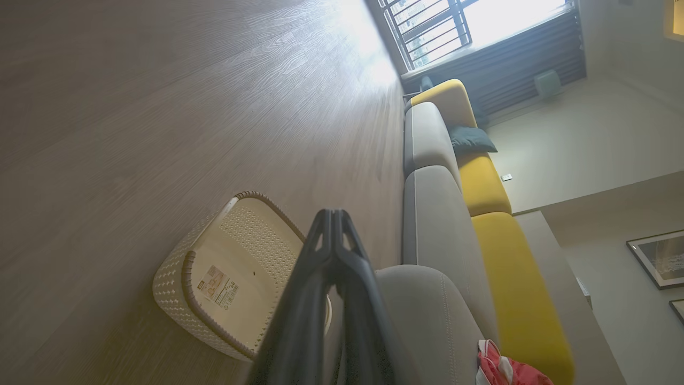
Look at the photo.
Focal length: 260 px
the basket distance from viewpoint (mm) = 568
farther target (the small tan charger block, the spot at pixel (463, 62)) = Not in the image
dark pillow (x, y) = (470, 139)
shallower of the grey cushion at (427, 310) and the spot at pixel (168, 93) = spot at pixel (168, 93)
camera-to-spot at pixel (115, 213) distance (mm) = 417
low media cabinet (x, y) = Not in view
